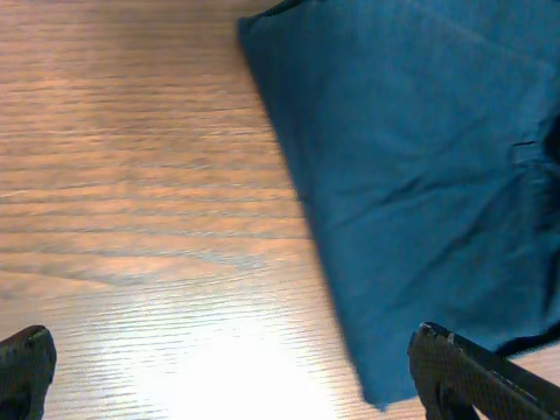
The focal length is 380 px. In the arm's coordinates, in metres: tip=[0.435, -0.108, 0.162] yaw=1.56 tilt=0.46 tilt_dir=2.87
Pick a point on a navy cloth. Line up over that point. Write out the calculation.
Navy cloth: pixel (419, 91)
Going straight down, the gripper lands at: (200, 256)
Offset right in the image ≈ 0.159 m
Offset up in the image ≈ 0.121 m
Image right, in the arm's axes = (cos(yaw), sin(yaw)) = (cos(1.56), sin(1.56)) = (0.011, 1.000)
Image up, in the arm's axes = (-sin(yaw), cos(yaw)) = (-1.000, 0.011)
Move = offset right × image right + offset up × image up = 0.159 × (0.011, 1.000) + 0.121 × (-1.000, 0.011) = (-0.119, 0.160) m
Goal = tip + move = (0.435, -0.108) + (-0.119, 0.160) = (0.316, 0.052) m
Length of the move = √((-0.119)² + 0.160²) = 0.199 m
Lined up to begin with (within 0.02 m)? 0.199 ≥ 0.02, so no
